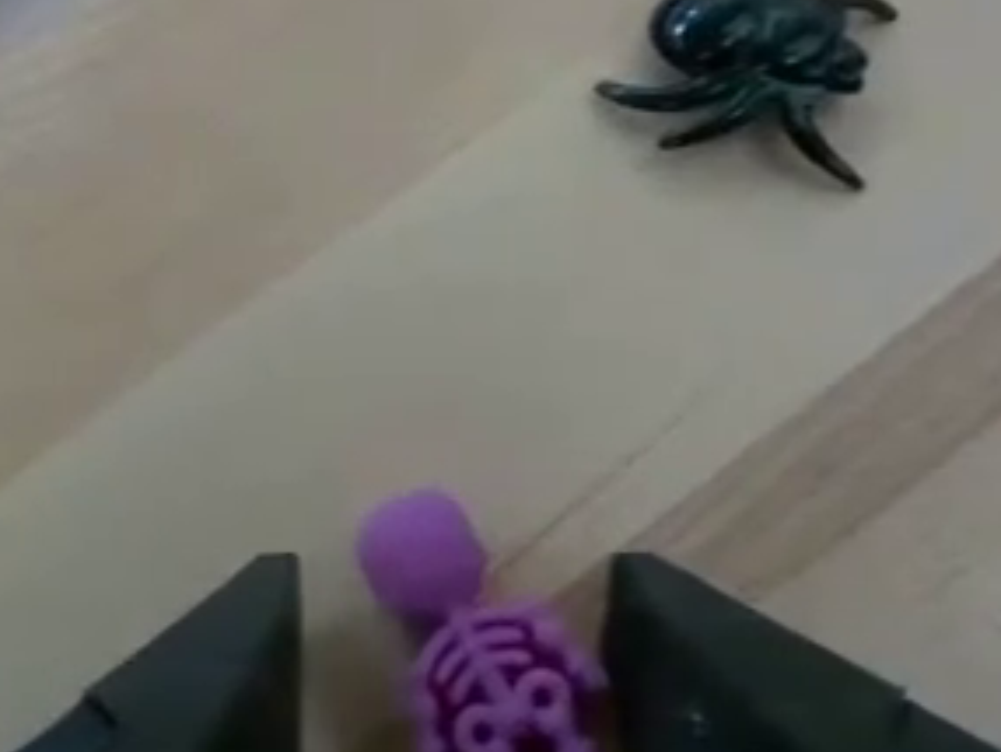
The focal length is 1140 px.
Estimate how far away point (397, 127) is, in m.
0.122
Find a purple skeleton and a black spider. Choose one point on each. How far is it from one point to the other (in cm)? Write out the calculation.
Purple skeleton: pixel (505, 680), depth ≈ 9.9 cm
Black spider: pixel (747, 33), depth ≈ 11.6 cm
Difference in the image plane ≈ 6.8 cm
Depth difference = 11.6 − 9.9 = 1.7 cm
Total distance = √(difference in the image plane² + depth difference²) = √(6.8² + 1.7²) = 7.0 cm
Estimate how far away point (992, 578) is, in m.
0.104
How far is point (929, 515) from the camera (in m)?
0.106
